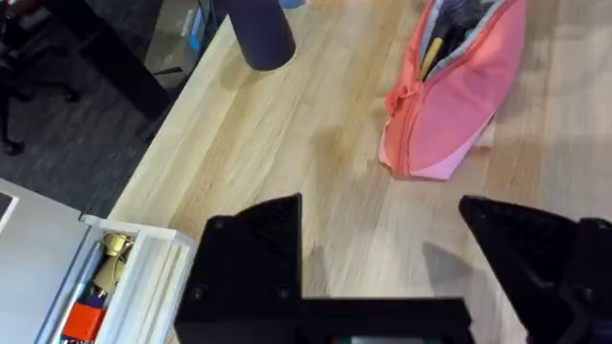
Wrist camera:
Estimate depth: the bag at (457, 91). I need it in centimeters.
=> roughly 33.2 centimeters
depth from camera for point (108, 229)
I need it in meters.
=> roughly 0.376 meters
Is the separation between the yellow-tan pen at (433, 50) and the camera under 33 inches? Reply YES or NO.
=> YES
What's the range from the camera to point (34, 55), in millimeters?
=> roughly 2123 millimeters
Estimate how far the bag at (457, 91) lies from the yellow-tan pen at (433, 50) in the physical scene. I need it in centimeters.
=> roughly 7.2 centimeters
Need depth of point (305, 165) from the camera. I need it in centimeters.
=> roughly 40.3 centimeters
